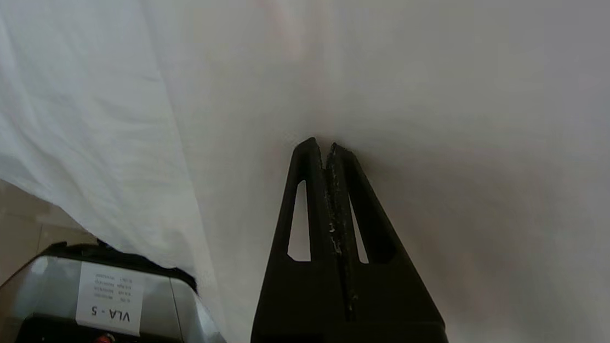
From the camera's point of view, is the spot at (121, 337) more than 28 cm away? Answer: Yes
